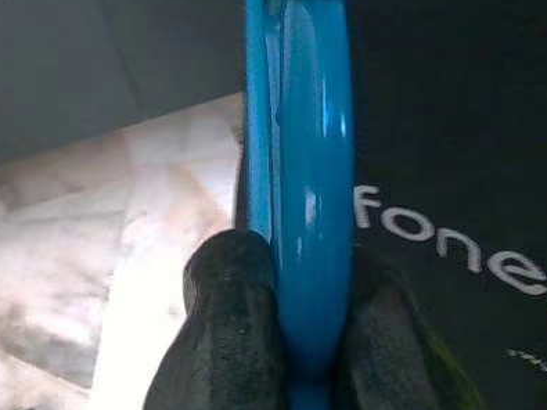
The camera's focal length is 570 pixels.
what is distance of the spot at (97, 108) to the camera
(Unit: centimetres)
88.3 cm

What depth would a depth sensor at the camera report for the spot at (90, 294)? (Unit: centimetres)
98.1 cm

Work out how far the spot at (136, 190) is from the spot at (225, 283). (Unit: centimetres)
108.4 cm

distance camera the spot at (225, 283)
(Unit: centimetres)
7.3 cm

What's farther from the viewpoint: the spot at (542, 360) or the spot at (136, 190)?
the spot at (136, 190)

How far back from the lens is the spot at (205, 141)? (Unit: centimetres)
118.3 cm

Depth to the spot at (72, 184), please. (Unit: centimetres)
115.3 cm

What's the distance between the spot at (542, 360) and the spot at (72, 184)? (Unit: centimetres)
102.7 cm

